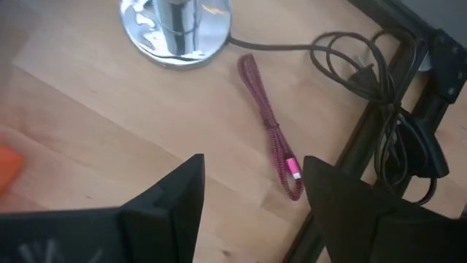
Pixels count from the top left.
> If the centre marker had to be moved to sit on the orange plastic lattice bin located at [12, 161], should the marker go right or left?
left
> Someone facing the camera is told to glance toward the orange plastic lattice bin located at [12, 161]. With 12 o'clock straight ahead, should they glance nearer 9 o'clock or 3 o'clock?
3 o'clock
